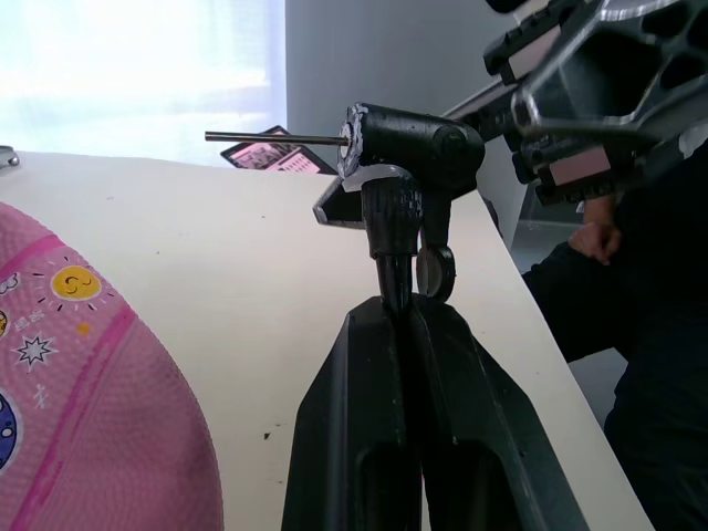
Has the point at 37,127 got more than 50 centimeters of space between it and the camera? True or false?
true
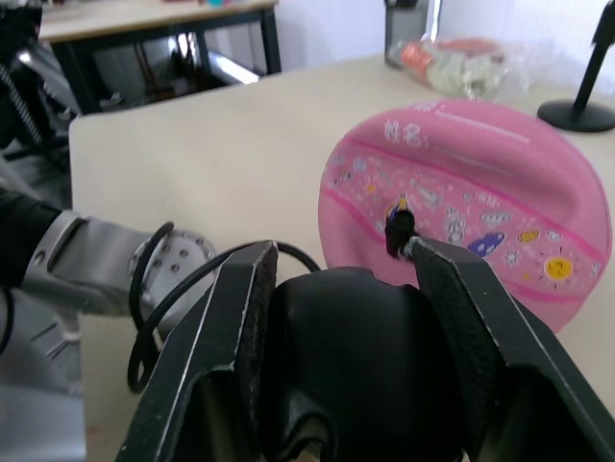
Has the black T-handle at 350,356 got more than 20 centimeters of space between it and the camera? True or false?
false
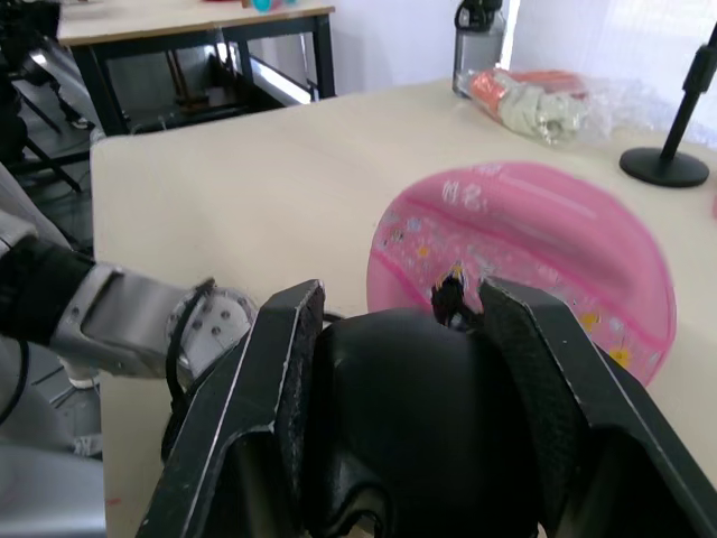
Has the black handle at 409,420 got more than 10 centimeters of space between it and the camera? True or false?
false
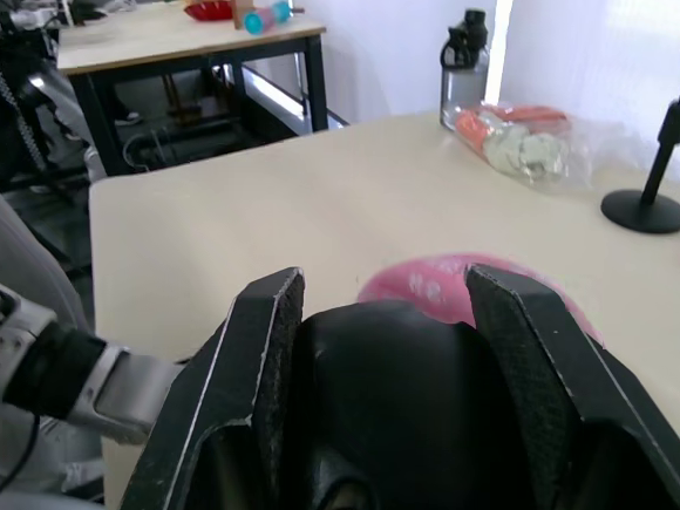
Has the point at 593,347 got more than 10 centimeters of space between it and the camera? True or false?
false
